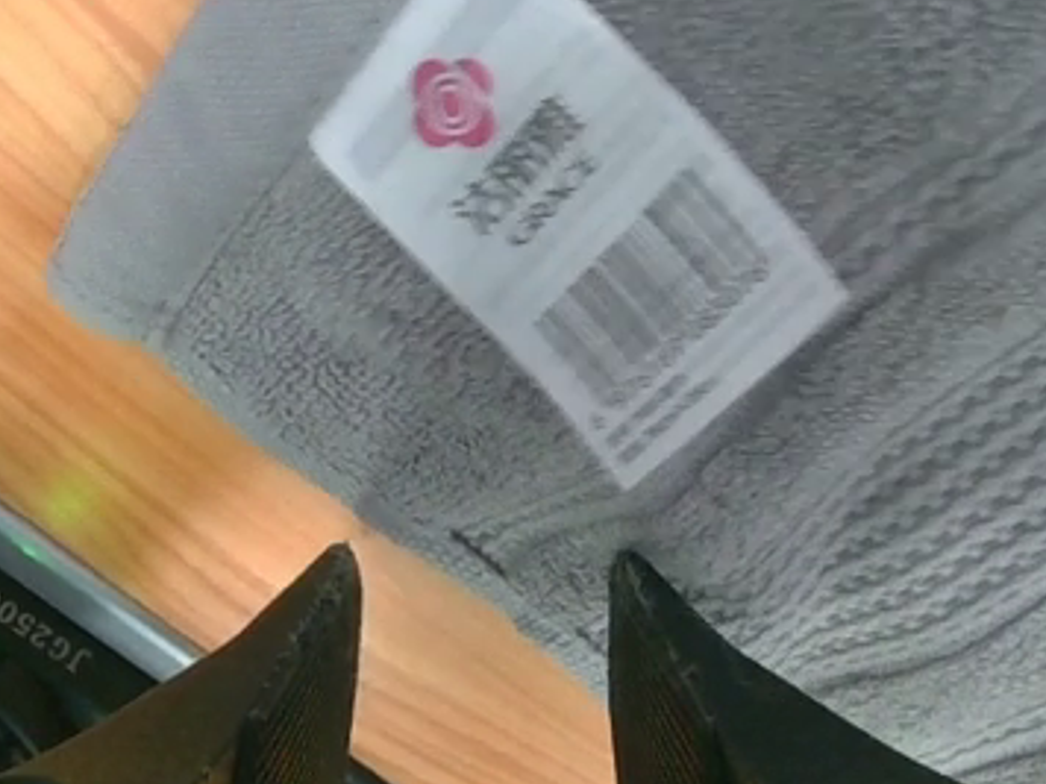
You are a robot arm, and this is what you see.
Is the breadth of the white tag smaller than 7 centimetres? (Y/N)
Y

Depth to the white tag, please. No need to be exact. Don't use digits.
twelve centimetres

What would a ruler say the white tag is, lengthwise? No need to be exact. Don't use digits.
six centimetres

